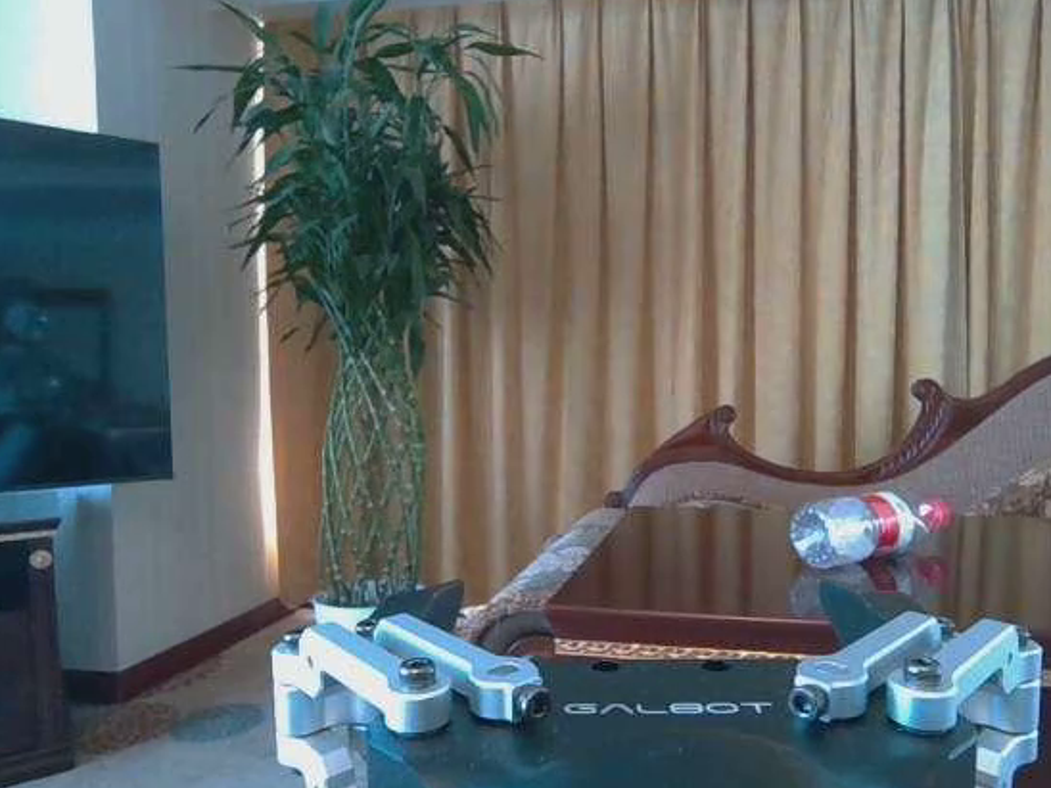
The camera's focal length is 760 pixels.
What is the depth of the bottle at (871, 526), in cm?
74.8
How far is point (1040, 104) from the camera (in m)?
2.497
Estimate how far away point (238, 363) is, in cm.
279.8
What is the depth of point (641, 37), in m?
2.676
